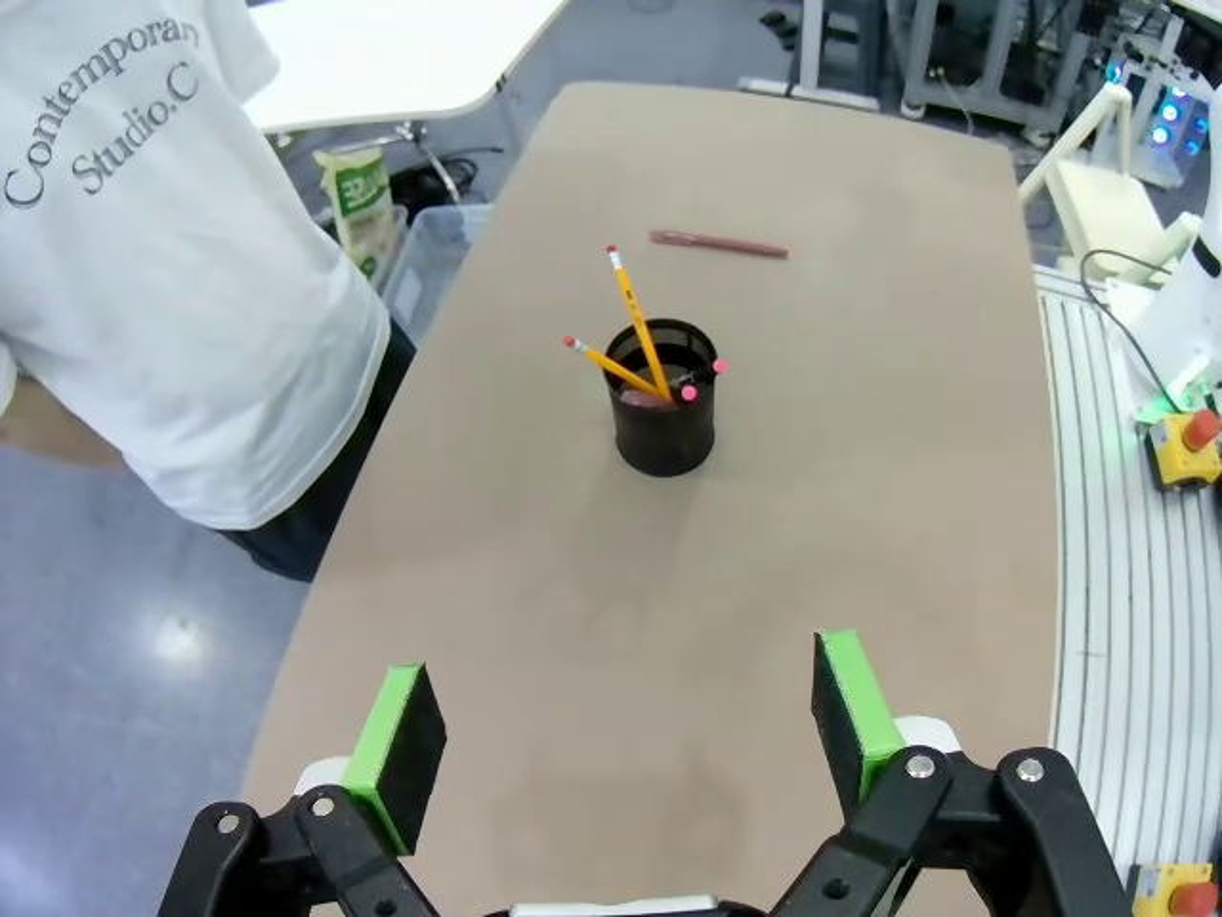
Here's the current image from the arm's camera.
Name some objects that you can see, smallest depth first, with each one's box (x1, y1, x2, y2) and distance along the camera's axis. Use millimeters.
- black mesh pencil cup: [603, 319, 718, 478], 514 mm
- cream chair: [1020, 82, 1199, 285], 959 mm
- white table: [246, 0, 565, 134], 995 mm
- green and white bag: [315, 147, 395, 279], 1704 mm
- clear plastic bin: [384, 204, 493, 348], 1950 mm

